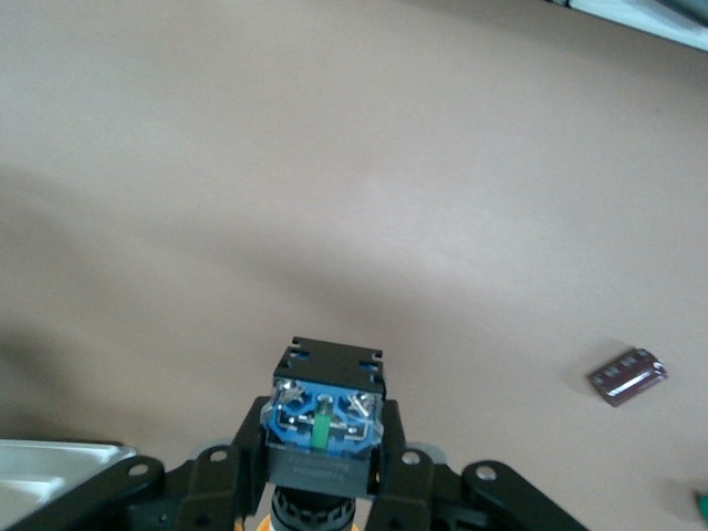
> From the camera, how far is the blue relay at <323, 415> in m?
0.132 meters
> Depth reading at the spot at pixel <76, 145> in m?
0.439 meters
> Which is more close to camera, the spot at pixel <48, 30> or the spot at pixel <54, 512>?
the spot at pixel <54, 512>
> Depth to the spot at pixel <267, 19>, please. Give it in m.
0.411 meters
> Compare the depth of the spot at pixel <243, 439> and the spot at pixel <375, 128>; which is closer to the camera?
the spot at pixel <243, 439>
> Camera-to-spot at pixel <135, 105> range in m?
0.430 meters
> Based on this photo, what's the distance between the blue relay at <323, 415> and the spot at pixel <243, 439> in m?
0.025 meters
